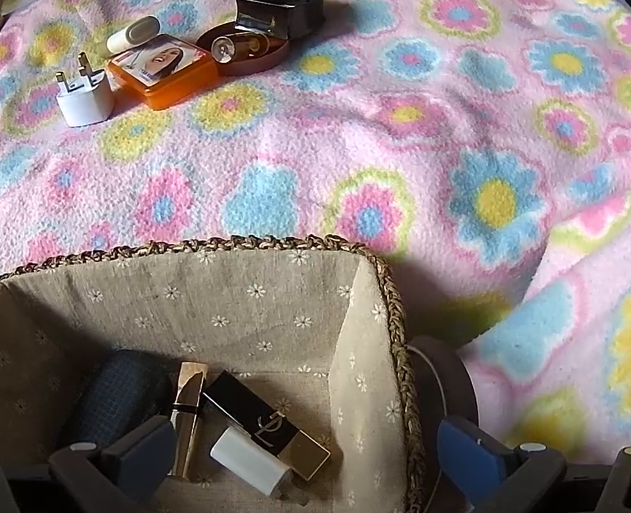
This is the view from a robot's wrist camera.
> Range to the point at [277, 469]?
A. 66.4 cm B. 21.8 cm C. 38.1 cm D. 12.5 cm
B
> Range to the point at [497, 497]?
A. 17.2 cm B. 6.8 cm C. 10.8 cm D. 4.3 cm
B
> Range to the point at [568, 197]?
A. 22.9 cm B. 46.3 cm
A
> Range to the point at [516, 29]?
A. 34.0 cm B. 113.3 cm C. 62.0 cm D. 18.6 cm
A
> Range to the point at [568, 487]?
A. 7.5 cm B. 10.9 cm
A
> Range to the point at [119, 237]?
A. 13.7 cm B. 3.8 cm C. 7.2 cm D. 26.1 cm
D
